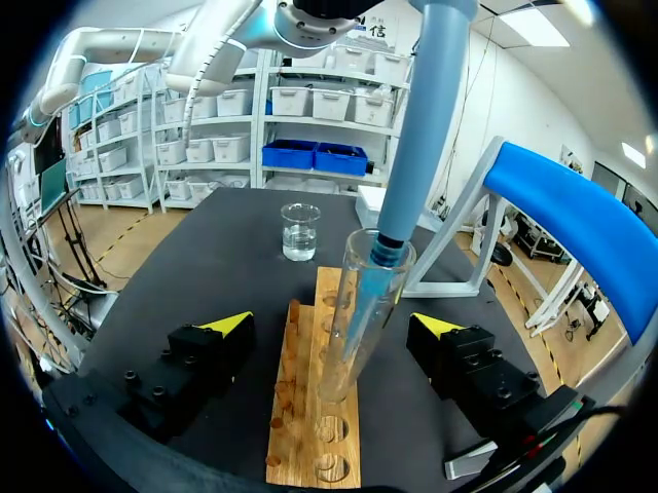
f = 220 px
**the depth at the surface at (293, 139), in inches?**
80.9

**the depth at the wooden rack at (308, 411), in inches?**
4.3

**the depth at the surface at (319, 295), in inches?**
7.9

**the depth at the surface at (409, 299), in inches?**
12.7

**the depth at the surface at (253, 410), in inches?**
6.2

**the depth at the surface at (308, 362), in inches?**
8.0

